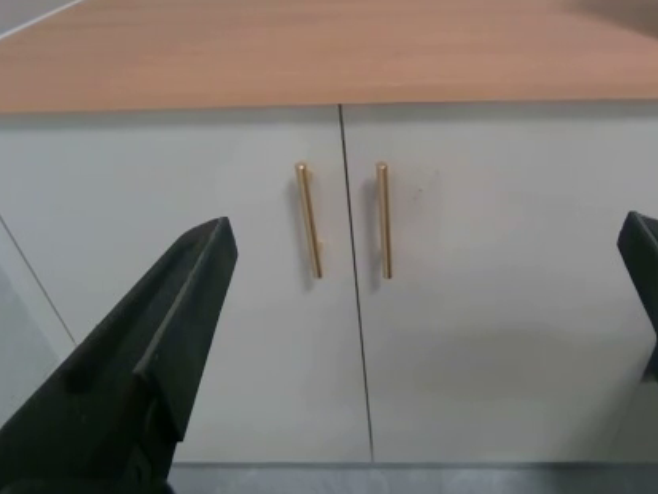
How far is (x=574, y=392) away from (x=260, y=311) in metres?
0.482

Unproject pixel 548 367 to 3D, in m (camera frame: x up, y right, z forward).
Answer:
(-0.173, 0.316, 0.714)

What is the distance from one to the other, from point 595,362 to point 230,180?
0.552m

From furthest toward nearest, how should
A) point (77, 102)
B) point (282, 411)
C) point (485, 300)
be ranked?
point (282, 411), point (485, 300), point (77, 102)

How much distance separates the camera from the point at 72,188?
57.9cm

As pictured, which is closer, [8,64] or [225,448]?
[8,64]

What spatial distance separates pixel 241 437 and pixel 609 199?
0.675 metres

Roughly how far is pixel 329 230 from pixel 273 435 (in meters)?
0.447

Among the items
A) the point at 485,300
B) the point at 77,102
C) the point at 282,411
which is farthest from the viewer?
the point at 282,411

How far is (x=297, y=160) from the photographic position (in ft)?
1.759

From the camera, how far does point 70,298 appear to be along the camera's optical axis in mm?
684

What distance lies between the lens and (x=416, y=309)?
2.170 ft

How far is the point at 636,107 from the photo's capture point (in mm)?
465

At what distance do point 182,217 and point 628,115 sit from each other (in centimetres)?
47.1

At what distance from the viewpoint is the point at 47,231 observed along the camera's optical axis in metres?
0.619

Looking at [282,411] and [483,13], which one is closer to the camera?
[483,13]

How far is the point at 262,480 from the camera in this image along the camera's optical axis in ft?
3.379

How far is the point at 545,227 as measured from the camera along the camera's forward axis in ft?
1.843

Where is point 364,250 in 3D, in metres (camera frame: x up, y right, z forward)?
(-0.004, 0.042, 0.606)

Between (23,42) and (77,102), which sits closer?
(77,102)

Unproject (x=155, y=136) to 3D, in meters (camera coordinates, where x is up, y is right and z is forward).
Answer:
(0.108, -0.166, 0.532)

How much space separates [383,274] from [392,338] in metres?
0.117

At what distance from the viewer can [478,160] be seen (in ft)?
1.697
